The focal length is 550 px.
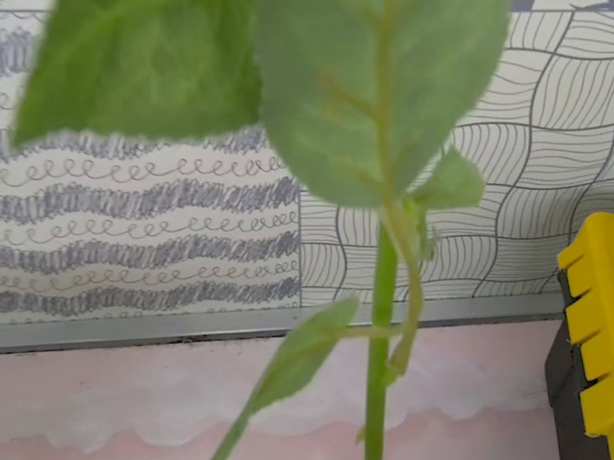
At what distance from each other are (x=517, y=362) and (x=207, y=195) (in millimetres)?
292

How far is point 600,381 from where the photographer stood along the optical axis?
29.4 cm

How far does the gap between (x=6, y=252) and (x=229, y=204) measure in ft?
0.59

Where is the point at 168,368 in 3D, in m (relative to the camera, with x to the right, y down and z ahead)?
(-0.112, 0.104, 0.472)

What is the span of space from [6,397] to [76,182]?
0.17 metres

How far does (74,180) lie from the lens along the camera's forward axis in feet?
1.34

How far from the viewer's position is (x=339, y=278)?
19.61 inches

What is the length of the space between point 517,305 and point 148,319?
34.8cm

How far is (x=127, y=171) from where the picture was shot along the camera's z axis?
1.331 ft

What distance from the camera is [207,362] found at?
474mm

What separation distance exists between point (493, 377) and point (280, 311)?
0.20 metres

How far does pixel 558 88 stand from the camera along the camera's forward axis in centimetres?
37.3

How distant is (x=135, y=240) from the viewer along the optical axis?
0.45 meters

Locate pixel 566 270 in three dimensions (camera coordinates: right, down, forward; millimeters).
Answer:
(175, 24, 357)

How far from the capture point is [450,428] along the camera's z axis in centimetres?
43.3

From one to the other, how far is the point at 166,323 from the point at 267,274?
10.6cm

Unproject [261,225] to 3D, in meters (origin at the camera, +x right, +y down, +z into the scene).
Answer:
(-0.035, -0.005, 0.450)

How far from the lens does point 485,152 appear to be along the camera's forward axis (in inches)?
16.05
